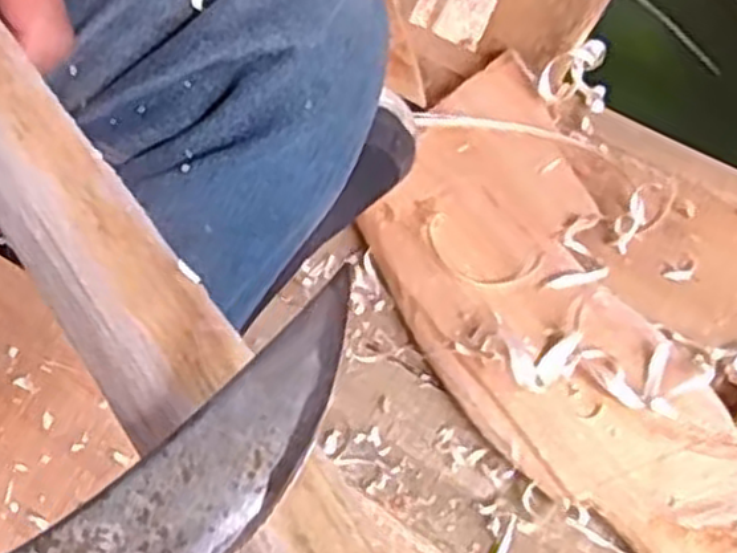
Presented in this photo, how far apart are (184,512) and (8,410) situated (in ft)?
0.450

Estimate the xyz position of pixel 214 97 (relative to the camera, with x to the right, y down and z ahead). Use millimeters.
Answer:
(-49, -56, 293)

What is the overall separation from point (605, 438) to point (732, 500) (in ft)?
0.208

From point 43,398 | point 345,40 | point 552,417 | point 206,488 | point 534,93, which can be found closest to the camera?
point 206,488

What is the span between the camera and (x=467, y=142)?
531 millimetres

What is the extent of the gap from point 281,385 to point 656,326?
382 mm

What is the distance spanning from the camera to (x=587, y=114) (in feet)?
1.809

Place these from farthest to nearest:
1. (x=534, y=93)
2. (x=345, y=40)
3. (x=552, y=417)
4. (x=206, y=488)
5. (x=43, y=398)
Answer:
(x=534, y=93), (x=552, y=417), (x=345, y=40), (x=43, y=398), (x=206, y=488)

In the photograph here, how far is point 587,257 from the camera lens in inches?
20.48

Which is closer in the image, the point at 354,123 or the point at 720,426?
the point at 354,123

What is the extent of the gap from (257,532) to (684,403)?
0.374 metres

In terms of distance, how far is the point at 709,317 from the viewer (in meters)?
0.520

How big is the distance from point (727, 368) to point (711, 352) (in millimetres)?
11

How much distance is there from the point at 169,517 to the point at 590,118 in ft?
1.455

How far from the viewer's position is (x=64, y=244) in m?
0.193

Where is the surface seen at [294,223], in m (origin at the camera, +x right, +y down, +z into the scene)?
(-0.026, -0.018, 0.331)

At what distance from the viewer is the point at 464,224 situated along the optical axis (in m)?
0.513

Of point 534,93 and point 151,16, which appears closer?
point 151,16

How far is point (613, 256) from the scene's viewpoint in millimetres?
530

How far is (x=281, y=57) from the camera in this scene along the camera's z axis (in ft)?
0.963

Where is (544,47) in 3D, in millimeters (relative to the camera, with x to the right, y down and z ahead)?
(93, -124, 539)

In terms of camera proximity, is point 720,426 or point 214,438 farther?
point 720,426

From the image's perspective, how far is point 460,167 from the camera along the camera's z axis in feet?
1.730
